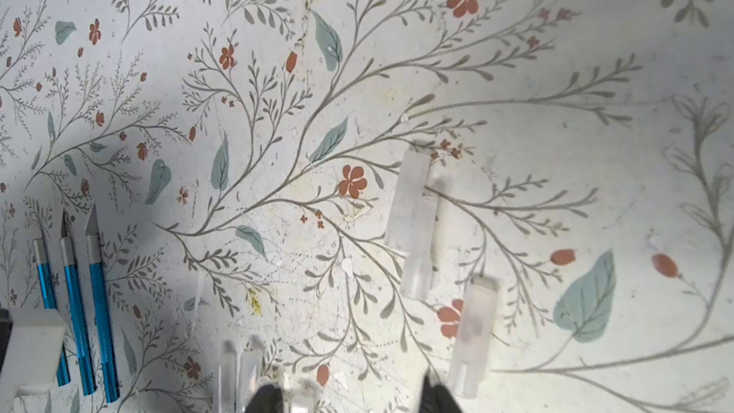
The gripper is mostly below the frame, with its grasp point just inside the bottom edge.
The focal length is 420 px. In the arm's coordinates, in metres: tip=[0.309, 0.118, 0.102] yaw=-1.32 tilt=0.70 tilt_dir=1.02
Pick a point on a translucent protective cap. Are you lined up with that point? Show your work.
Translucent protective cap: at (469, 360)
Spot straight below the gripper: (467, 309)
Gap right in the image ≈ 0.002 m
Gap up in the image ≈ -0.017 m
Image right, in the arm's axes = (cos(yaw), sin(yaw)) = (cos(-1.32), sin(-1.32)) = (0.248, -0.969)
Image up, in the arm's axes = (-sin(yaw), cos(yaw)) = (0.969, 0.248)
Move = gap right × image right + gap up × image up = 0.002 × (0.248, -0.969) + (-0.017) × (0.969, 0.248) = (-0.016, -0.006) m
New position = tip + move = (0.309, 0.118) + (-0.016, -0.006) = (0.293, 0.112) m
Length of the move = √((-0.016)² + (-0.006)²) = 0.017 m
Lined up (within 0.02 m)? 0.017 < 0.02, so yes
